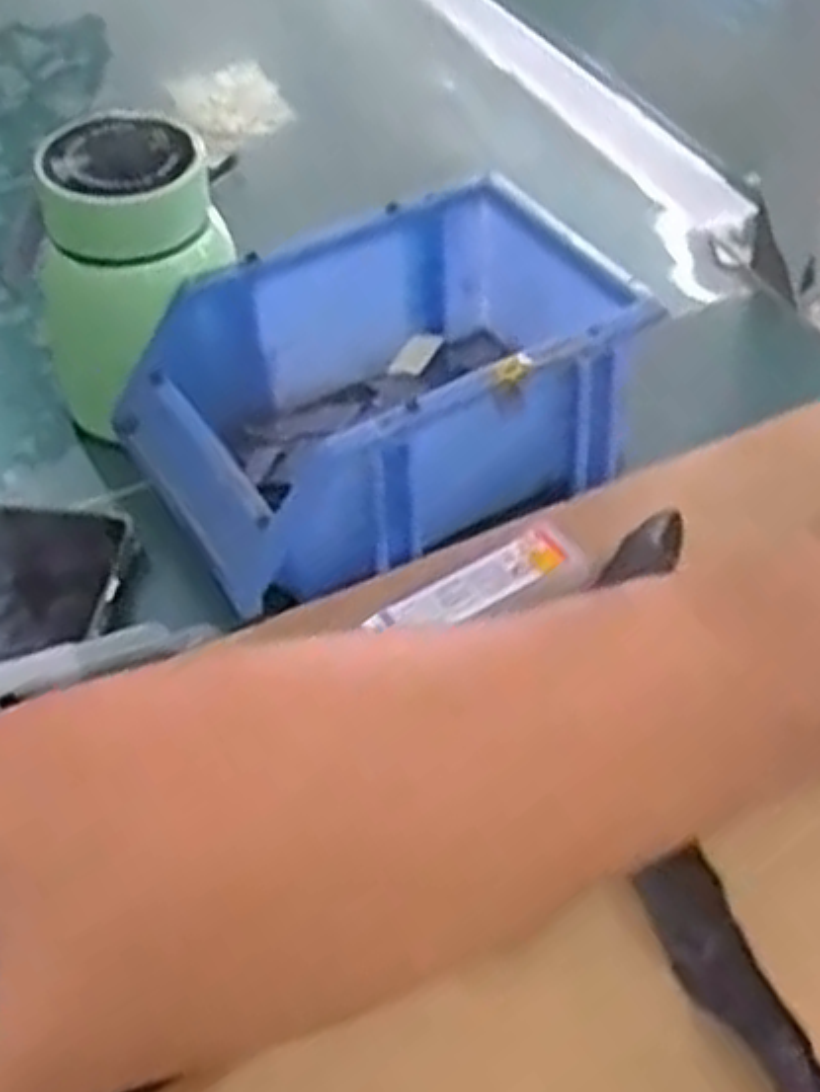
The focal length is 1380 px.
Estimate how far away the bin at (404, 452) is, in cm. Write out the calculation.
Edge pixels: (155, 491), (643, 287)
Actual size ≈ 20.3 cm
Apparent size = √((643 - 155)² + (491 - 287)²) = 529 px
Depth = focal length · actual size / apparent size = 1380 · 20.3 / 529 = 53.0 cm
